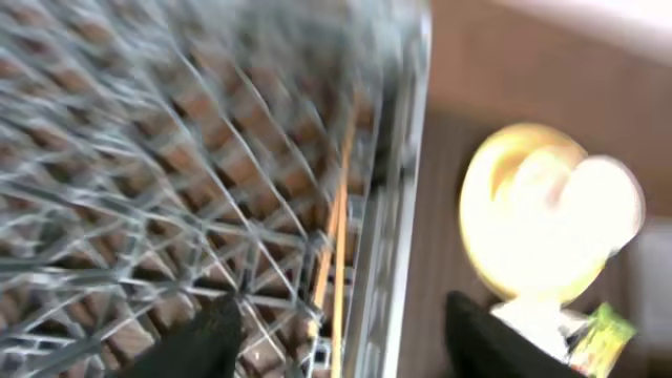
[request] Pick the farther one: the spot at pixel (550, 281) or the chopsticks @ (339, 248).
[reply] the spot at pixel (550, 281)
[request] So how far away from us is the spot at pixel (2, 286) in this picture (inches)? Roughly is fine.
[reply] Close to 10 in.
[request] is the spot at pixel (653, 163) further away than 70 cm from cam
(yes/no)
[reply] no
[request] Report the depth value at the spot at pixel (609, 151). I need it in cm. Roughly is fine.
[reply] Roughly 44 cm from the viewpoint.
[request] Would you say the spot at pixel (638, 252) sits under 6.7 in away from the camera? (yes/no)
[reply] no
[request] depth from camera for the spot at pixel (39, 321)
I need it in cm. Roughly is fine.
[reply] About 26 cm.
